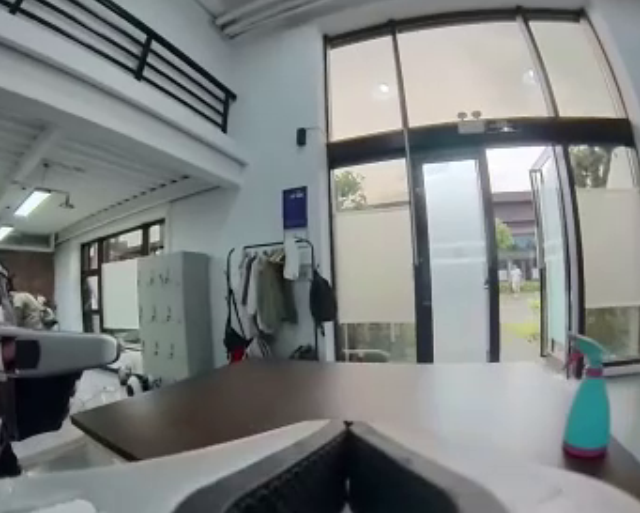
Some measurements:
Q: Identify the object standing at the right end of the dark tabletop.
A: It is a teal spray bottle.
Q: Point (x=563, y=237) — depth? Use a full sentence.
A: Judging by eye, point (x=563, y=237) is 2.20 meters from the camera.
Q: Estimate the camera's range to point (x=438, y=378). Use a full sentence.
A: From where the picture was taken, point (x=438, y=378) is about 0.79 meters away.
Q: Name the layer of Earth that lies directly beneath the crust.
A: The mantle
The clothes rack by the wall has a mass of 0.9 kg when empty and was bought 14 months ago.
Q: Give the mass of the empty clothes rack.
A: The empty clothes rack has a mass of 0.9 kg.
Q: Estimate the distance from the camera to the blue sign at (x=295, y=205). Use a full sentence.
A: Judging by eye, the blue sign at (x=295, y=205) is 3.00 meters from the camera.
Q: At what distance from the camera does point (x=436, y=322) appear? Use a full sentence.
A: The range from the camera to point (x=436, y=322) is 2.64 meters.
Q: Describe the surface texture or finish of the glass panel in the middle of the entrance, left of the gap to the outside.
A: Frosted, with clear edges
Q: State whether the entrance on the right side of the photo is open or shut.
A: The entrance is open.
